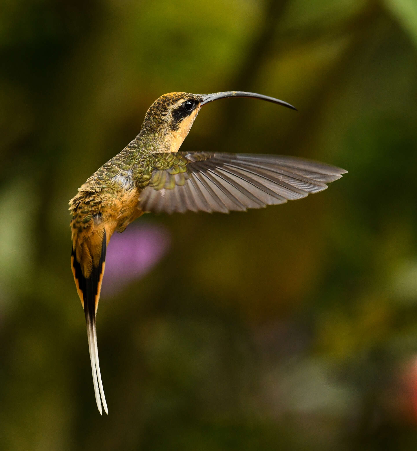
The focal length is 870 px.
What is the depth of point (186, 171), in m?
0.332
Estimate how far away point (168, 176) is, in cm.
32.7
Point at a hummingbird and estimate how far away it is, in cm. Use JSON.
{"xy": [173, 190], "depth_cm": 32.1}
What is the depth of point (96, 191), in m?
0.327
